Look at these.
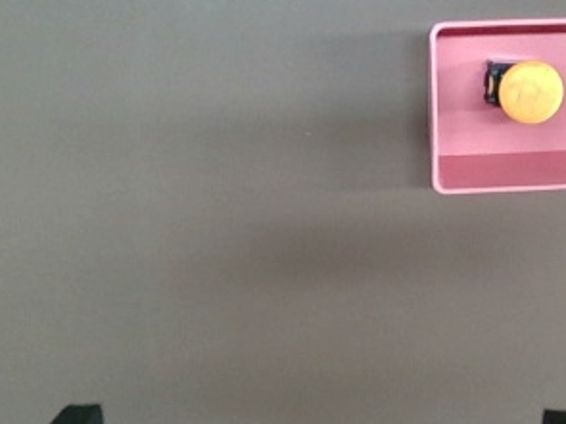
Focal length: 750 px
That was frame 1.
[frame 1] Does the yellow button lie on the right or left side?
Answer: right
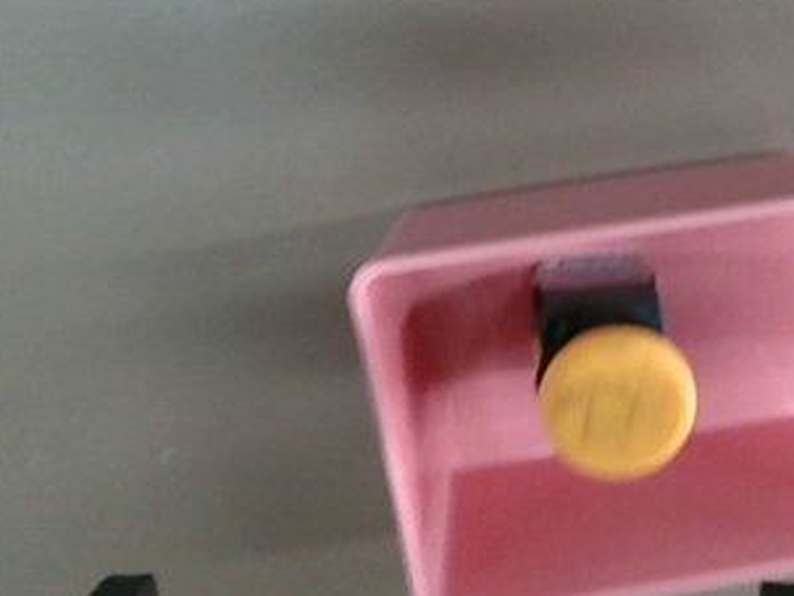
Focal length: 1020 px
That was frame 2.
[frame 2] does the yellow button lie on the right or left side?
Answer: right
